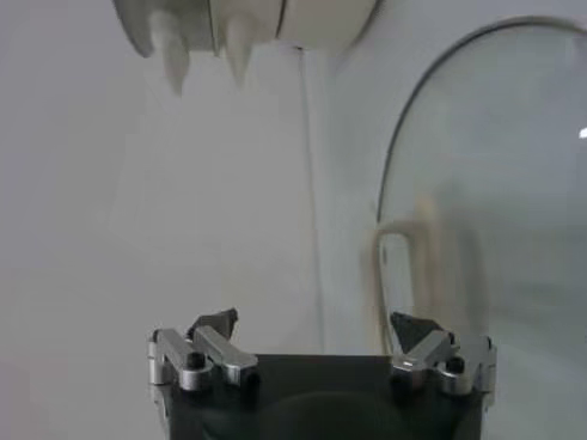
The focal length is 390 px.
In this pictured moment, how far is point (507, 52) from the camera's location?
211 millimetres

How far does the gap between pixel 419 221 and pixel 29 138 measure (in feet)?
1.98

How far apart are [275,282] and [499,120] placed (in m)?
0.48

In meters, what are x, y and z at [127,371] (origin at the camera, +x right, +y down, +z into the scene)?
(-0.259, 0.236, 0.613)

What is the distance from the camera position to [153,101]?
2.099 ft

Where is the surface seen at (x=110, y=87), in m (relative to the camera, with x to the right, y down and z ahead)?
(-0.293, -0.211, 0.632)

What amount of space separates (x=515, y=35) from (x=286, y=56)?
1.732 ft

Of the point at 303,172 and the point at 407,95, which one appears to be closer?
the point at 407,95

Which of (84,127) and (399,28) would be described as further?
(84,127)

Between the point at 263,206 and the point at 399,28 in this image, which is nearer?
the point at 399,28

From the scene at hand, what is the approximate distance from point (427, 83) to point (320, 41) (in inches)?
5.12

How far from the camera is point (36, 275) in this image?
23.77 inches

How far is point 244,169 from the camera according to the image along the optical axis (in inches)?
25.74

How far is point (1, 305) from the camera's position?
1.953 feet

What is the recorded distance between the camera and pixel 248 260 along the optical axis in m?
0.65

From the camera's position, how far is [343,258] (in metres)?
0.52

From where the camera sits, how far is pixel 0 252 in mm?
599

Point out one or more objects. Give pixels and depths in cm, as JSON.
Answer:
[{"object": "lid", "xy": [537, 214], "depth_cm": 19.9}]
